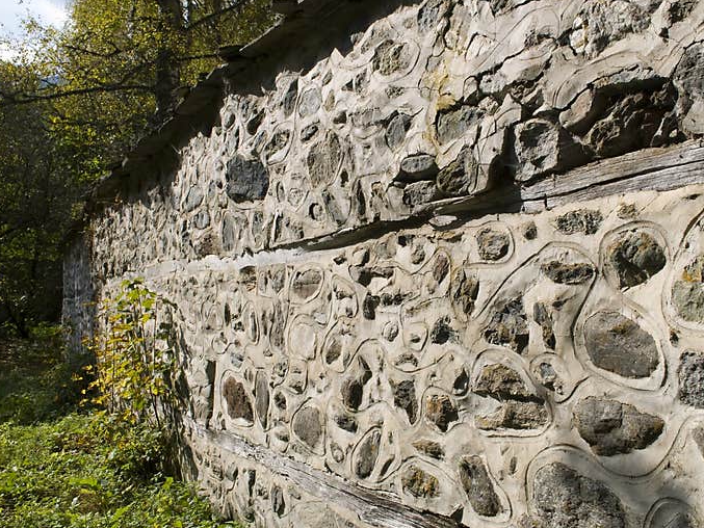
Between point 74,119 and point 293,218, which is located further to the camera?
point 74,119

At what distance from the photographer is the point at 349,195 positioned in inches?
109

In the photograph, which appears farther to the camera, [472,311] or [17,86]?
[17,86]

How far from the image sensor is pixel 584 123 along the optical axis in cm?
178

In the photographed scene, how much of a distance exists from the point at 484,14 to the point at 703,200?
1.04m

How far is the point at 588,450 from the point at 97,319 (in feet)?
25.1

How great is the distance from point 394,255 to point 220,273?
1.89 m

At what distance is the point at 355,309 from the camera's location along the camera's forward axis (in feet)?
8.96

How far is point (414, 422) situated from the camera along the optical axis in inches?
92.9

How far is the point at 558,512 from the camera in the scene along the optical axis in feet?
5.86

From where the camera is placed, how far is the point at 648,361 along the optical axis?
5.16ft

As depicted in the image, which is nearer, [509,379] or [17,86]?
[509,379]

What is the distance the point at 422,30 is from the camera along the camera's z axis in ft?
7.98

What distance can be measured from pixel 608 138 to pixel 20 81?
1247 centimetres

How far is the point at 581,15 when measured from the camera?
179cm

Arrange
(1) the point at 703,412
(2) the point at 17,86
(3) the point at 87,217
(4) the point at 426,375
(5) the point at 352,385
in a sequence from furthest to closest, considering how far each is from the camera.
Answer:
(2) the point at 17,86, (3) the point at 87,217, (5) the point at 352,385, (4) the point at 426,375, (1) the point at 703,412

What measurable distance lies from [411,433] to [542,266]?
90cm

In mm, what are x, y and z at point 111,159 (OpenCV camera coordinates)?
(-4960, -2150, 13036)

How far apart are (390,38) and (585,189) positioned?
1.22 metres

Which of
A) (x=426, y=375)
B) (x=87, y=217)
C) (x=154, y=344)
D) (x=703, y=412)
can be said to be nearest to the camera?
(x=703, y=412)

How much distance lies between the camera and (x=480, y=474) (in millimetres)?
2055

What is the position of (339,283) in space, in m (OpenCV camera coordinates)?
(-0.06, 0.09, 2.86)

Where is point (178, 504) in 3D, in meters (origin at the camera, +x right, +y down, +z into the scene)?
(-1.14, 1.58, 4.01)
